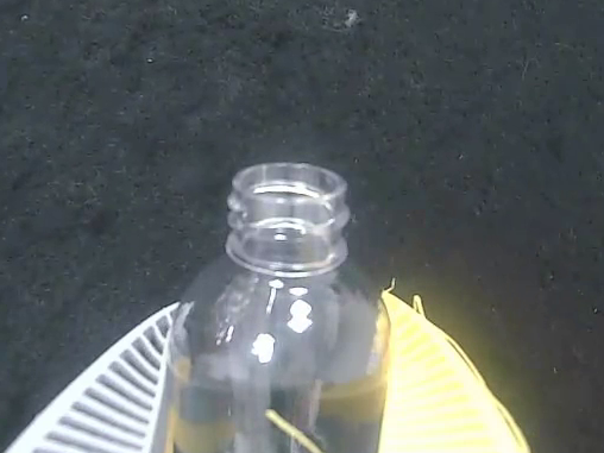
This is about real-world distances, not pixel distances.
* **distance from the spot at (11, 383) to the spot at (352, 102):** 0.157 metres
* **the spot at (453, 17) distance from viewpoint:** 0.248 metres
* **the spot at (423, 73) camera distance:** 0.235 metres
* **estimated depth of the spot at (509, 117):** 0.242 metres
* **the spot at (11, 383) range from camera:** 0.158 metres
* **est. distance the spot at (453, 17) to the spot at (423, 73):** 0.035 metres
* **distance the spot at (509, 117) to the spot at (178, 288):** 0.161 metres
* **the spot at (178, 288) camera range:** 0.180 metres
